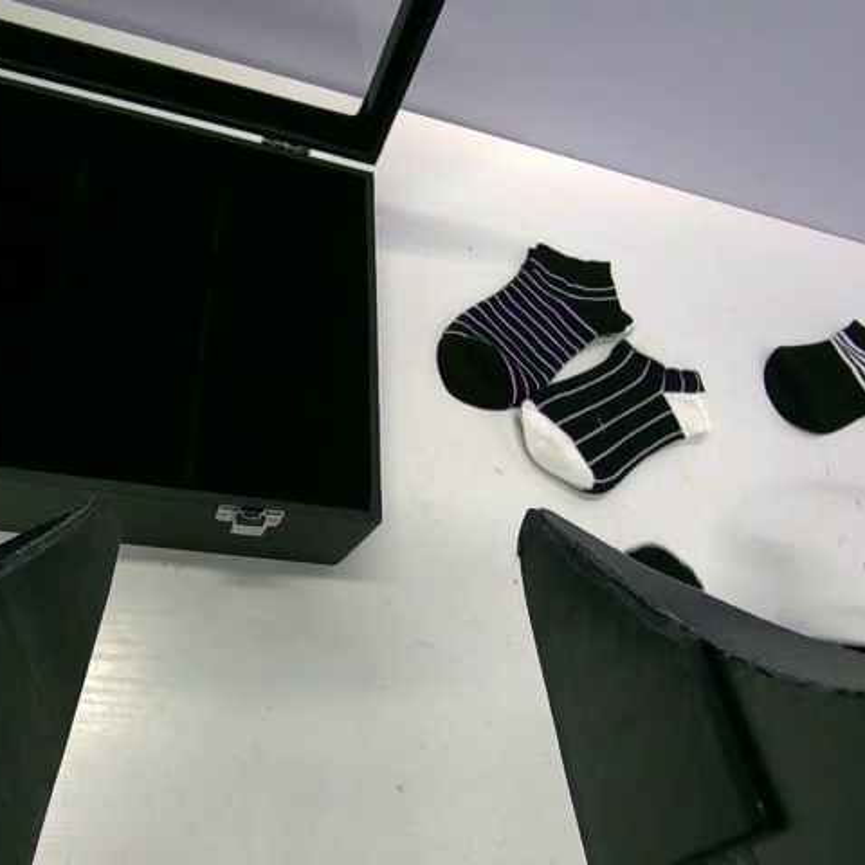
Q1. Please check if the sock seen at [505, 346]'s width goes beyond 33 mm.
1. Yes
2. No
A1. 1

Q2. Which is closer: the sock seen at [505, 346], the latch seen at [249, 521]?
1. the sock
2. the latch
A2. 2

